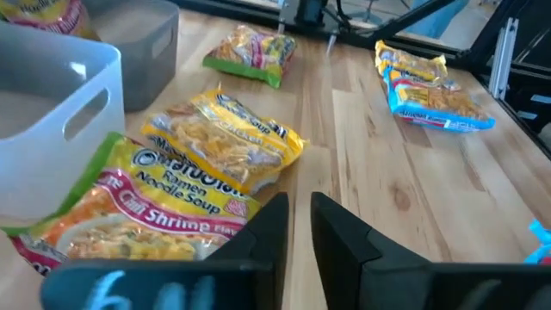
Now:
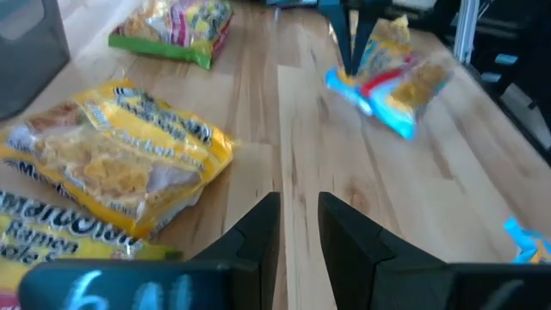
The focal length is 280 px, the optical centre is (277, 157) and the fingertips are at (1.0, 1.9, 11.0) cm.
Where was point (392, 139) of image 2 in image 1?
[430, 154]
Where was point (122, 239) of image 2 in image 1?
[234, 192]
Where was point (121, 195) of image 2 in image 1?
[230, 166]
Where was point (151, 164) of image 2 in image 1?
[248, 147]
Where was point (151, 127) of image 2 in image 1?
[245, 123]
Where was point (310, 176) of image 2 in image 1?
[361, 175]
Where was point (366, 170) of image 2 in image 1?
[407, 176]
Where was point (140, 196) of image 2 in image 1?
[244, 167]
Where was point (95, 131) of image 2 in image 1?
[208, 121]
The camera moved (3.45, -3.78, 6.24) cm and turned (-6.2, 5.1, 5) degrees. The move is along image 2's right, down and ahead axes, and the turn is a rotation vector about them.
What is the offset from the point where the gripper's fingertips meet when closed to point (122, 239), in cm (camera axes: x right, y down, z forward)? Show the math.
Match in image 1: (234, 192)
Lens distortion: small
With the camera's turn undone = (234, 192) rotated by (6.2, -5.1, -5) degrees = (210, 167)
Shift in x = 210 - 122 = 88 px
Pixels from centre = 210 - 277 = -67 px
Depth = (focal length × move right - pixels from centre × move ahead) / shift = (280 × 3.45 - (-67) × 6.24) / 88 = (966 - (-418.08)) / 88 = 1384.08 / 88 = 15.7 cm
Right of the camera = (x - centre x) × depth / focal length = (122 - 277) × 15.7 / 280 = -8.7 cm
Down from the camera = (y - centre y) × depth / focal length = (239 - 157) × 15.7 / 280 = 4.6 cm
Offset = (right, down, depth) - fingertips = (-8.7, 4.6, 15.7) - (1.0, 1.9, 11.0) = (-9.7, 2.7, 4.7) cm
Is that point where the fingertips would close? no
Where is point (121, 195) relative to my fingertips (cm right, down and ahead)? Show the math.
Match in image 1: (230, 166)
Lens distortion: small
With the camera's turn undone = (230, 166) rotated by (6.2, -5.1, -5) degrees = (203, 141)
Shift in x = 203 - 121 = 82 px
Pixels from centre = 203 - 277 = -74 px
Depth = (focal length × move right - pixels from centre × move ahead) / shift = (280 × 3.45 - (-74) × 6.24) / 82 = (966 - (-461.76)) / 82 = 1427.76 / 82 = 17.4 cm
Right of the camera = (x - centre x) × depth / focal length = (121 - 277) × 17.4 / 280 = -9.7 cm
Down from the camera = (y - centre y) × depth / focal length = (195 - 157) × 17.4 / 280 = 2.4 cm
Offset = (right, down, depth) - fingertips = (-9.7, 2.4, 17.4) - (1.0, 1.9, 11.0) = (-10.7, 0.5, 6.4) cm
Is that point where the fingertips would close? no
